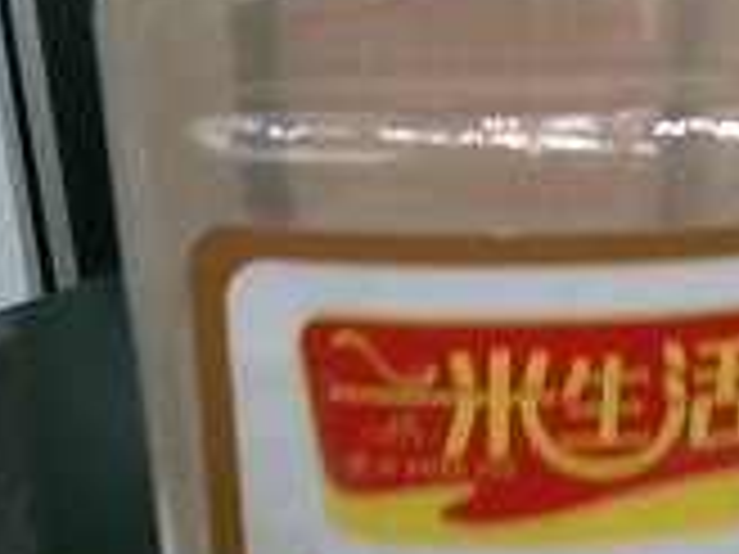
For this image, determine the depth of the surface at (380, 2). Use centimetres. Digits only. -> 7.4
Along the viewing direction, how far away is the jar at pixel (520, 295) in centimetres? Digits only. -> 7.6
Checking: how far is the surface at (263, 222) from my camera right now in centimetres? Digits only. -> 7.8
